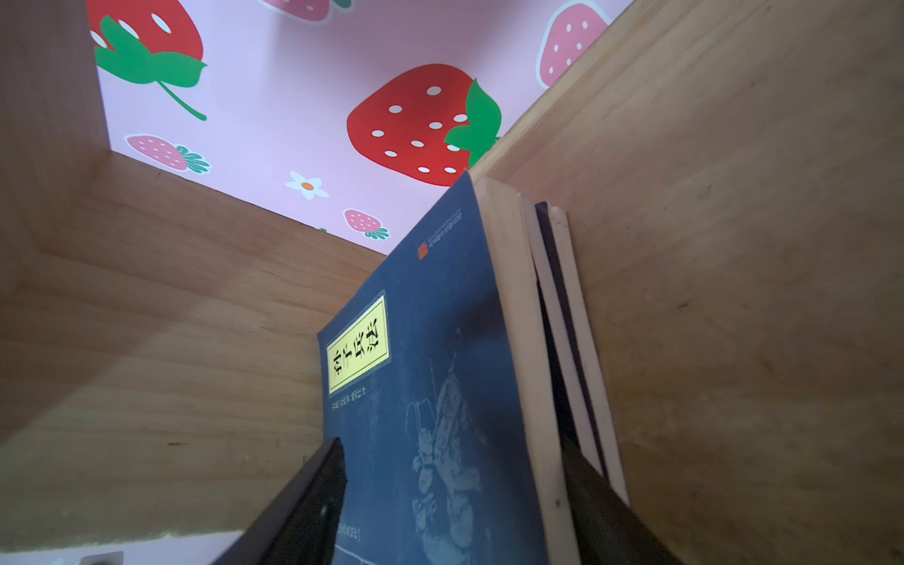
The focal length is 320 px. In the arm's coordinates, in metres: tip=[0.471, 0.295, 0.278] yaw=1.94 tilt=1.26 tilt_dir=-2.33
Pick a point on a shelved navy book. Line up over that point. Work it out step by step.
Shelved navy book: at (422, 407)
Spot straight below the gripper: (454, 458)
Offset right in the image: about -0.016 m
Offset up in the image: about 0.016 m
Image right, in the arm's axes = (cos(yaw), sin(yaw)) = (cos(1.94), sin(1.94)) = (-0.361, 0.933)
Image up, in the arm's axes = (-sin(yaw), cos(yaw)) = (-0.933, -0.361)
Move = offset right * image right + offset up * image up = -0.016 * (-0.361, 0.933) + 0.016 * (-0.933, -0.361) = (-0.009, -0.021) m
New position = tip + move = (0.471, 0.295) + (-0.009, -0.021) = (0.462, 0.274) m
Length of the move = sqrt((-0.009)^2 + (-0.021)^2) = 0.023 m
Already lined up (within 0.02 m)? 0.023 >= 0.02, so no
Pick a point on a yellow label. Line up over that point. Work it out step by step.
Yellow label: at (359, 350)
Spot straight below the gripper: (454, 458)
Offset right in the image: about -0.074 m
Offset up in the image: about 0.053 m
Image right, in the arm's axes = (cos(yaw), sin(yaw)) = (cos(1.94), sin(1.94)) = (-0.361, 0.933)
Image up, in the arm's axes = (-sin(yaw), cos(yaw)) = (-0.933, -0.361)
Move = offset right * image right + offset up * image up = -0.074 * (-0.361, 0.933) + 0.053 * (-0.933, -0.361) = (-0.023, -0.088) m
New position = tip + move = (0.471, 0.295) + (-0.023, -0.088) = (0.448, 0.207) m
Length of the move = sqrt((-0.023)^2 + (-0.088)^2) = 0.091 m
Already lined up (within 0.02 m)? 0.091 >= 0.02, so no
